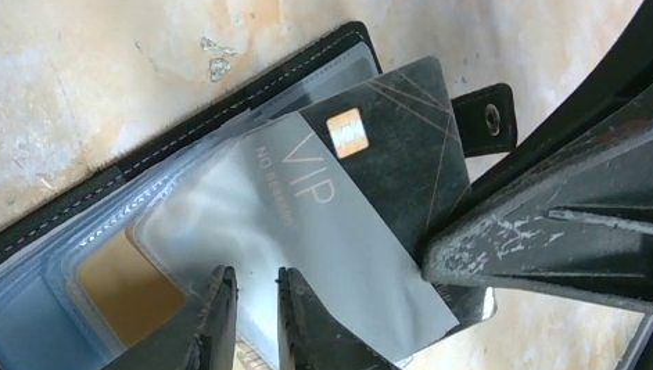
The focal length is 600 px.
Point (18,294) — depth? Roughly 11.6 cm from the viewpoint.
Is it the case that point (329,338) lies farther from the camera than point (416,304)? no
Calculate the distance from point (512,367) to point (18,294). I'd say 23.1 cm.
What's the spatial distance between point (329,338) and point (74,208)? It's about 6.7 cm.
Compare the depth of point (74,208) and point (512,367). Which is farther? Point (512,367) is more distant.
